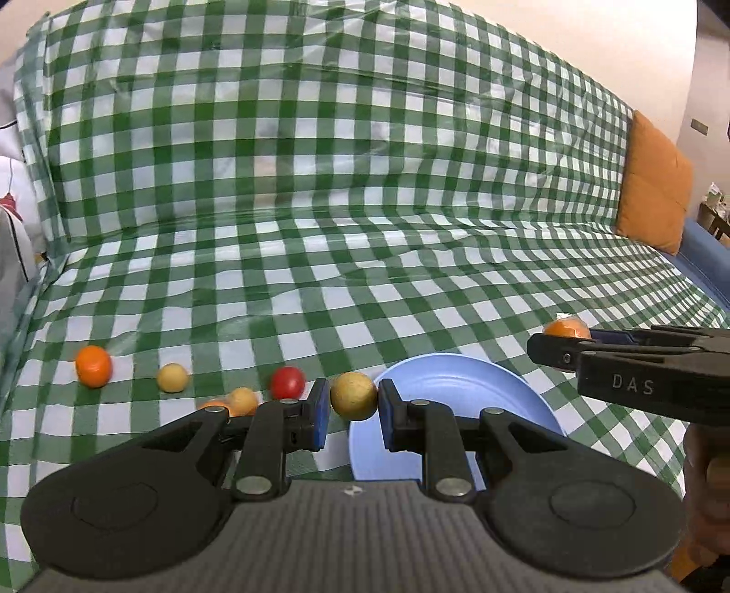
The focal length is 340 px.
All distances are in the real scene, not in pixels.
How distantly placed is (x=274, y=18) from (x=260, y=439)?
54.4 cm

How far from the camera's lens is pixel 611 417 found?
0.305 meters

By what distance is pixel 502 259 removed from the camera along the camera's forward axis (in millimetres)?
541

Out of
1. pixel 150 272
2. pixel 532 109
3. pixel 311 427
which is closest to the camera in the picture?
pixel 311 427

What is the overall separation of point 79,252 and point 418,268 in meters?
0.517

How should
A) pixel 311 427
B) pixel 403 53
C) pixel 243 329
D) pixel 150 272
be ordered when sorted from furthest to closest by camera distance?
1. pixel 403 53
2. pixel 150 272
3. pixel 243 329
4. pixel 311 427

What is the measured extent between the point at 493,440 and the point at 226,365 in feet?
0.910

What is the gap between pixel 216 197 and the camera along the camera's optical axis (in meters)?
0.461

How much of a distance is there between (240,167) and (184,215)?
111mm

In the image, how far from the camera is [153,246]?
1.389ft

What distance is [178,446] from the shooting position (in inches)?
2.95

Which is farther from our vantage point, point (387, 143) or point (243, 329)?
point (387, 143)

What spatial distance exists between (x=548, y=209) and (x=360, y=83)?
21.00 inches

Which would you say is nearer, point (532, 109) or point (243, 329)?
point (243, 329)

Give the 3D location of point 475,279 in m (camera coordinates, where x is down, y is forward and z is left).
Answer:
(-0.037, 0.474, -0.174)

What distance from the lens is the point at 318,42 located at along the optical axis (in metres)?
0.394

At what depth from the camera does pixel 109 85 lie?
30.3cm

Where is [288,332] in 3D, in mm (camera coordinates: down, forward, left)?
(29, 348, 71)

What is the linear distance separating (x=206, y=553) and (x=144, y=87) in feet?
1.729

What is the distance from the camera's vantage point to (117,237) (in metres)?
0.416

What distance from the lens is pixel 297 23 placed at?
1.219ft

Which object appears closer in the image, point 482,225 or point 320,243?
point 320,243

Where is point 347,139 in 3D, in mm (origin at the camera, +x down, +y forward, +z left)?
(-262, 496, 13)
